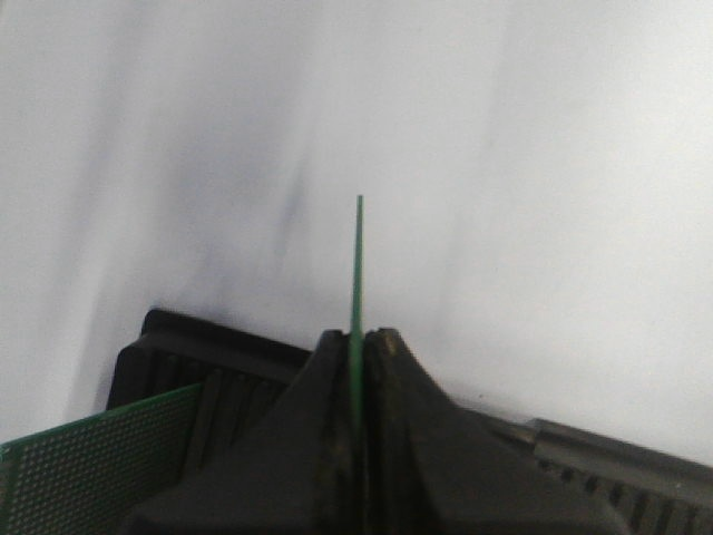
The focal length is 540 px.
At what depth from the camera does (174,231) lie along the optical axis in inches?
9.96

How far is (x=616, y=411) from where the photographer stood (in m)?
0.236

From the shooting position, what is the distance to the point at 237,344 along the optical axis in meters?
0.243

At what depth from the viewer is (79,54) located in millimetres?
260

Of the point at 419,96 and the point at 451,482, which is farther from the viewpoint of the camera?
the point at 419,96

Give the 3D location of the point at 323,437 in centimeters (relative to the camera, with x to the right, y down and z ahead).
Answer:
(-0.5, 2.7, 7.5)

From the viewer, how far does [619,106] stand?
24.3 centimetres

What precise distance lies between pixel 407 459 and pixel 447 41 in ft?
0.705

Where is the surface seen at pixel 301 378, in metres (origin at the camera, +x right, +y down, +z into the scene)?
(-0.010, 0.024, 0.097)

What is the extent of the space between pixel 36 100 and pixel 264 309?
0.481ft

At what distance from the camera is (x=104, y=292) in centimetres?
25.3

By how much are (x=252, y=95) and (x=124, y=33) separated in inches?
2.67

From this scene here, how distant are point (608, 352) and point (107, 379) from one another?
223 millimetres

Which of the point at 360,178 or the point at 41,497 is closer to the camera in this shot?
the point at 41,497

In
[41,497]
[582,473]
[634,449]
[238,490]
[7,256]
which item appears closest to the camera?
[238,490]

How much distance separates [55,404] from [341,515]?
0.759 feet

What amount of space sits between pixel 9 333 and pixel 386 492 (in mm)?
239

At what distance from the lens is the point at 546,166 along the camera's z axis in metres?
0.243

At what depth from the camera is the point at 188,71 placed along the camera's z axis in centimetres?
25.6

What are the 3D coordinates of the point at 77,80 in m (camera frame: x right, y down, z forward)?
(-0.132, -0.076, 0.259)

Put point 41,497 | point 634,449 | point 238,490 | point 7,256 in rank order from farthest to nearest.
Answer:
point 7,256 > point 634,449 > point 41,497 > point 238,490

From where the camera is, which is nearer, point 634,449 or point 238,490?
point 238,490

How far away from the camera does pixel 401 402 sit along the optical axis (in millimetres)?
88
